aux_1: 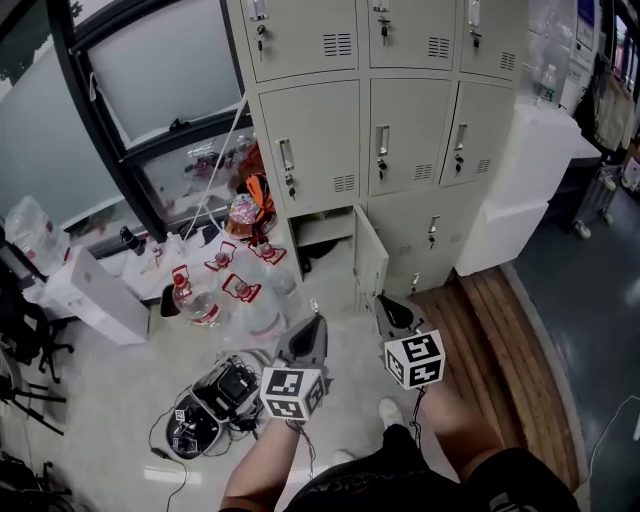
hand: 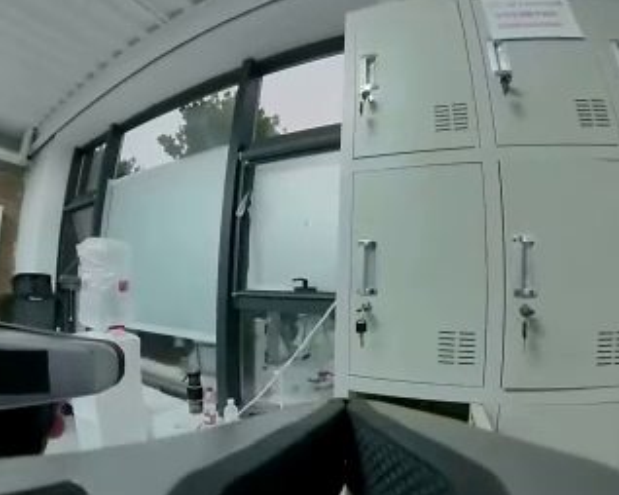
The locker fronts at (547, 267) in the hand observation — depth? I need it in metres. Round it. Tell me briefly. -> 0.4 meters from the camera.
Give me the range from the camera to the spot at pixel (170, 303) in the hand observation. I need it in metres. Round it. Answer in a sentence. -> Its depth is about 2.0 meters.
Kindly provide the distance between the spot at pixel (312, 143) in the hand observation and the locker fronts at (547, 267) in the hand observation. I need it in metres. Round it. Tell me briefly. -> Roughly 1.3 meters.
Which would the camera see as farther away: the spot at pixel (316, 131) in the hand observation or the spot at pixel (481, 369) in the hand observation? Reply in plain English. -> Looks like the spot at pixel (316, 131) in the hand observation.
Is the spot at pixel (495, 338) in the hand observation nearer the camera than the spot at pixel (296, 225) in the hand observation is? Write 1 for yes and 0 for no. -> 1
